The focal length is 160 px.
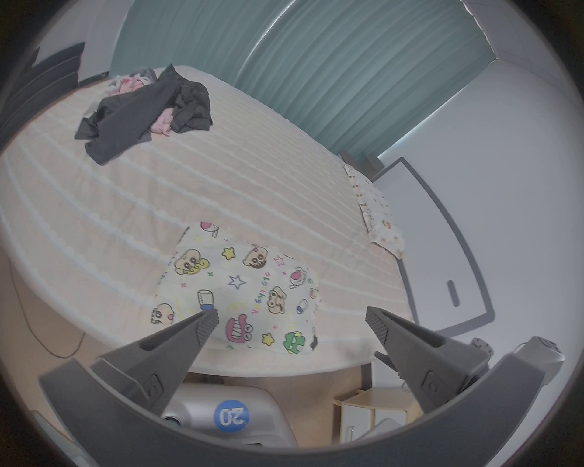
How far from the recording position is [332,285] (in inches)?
17.63

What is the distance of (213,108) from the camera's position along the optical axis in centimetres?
55.9

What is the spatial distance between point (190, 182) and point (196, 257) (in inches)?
8.08

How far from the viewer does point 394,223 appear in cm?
94.9

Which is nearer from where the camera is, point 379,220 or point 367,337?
point 367,337

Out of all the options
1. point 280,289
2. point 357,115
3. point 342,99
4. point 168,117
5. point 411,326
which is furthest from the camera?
point 357,115

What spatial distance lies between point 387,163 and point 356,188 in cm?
79.2

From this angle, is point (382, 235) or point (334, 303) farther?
point (382, 235)

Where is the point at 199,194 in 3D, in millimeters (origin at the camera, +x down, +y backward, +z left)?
(-91, -332, 213)

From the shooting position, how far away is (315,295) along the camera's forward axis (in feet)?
1.194

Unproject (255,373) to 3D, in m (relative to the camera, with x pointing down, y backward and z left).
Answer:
(0.260, -0.229, 0.065)

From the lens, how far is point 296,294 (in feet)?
1.036

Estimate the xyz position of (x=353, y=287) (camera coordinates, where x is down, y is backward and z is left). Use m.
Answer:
(0.187, -0.508, -0.218)

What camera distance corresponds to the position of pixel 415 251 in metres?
0.885

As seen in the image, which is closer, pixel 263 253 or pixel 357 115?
pixel 263 253

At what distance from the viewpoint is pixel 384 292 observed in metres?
0.626

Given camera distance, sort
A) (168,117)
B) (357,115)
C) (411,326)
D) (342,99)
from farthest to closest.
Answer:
1. (357,115)
2. (342,99)
3. (168,117)
4. (411,326)

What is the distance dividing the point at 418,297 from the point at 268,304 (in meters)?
0.978

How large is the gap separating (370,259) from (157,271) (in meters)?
0.755

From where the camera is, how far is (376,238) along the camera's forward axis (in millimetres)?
771

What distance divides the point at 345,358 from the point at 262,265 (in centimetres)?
35.0

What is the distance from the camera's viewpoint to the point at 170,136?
0.349m

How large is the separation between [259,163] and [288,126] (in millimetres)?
705
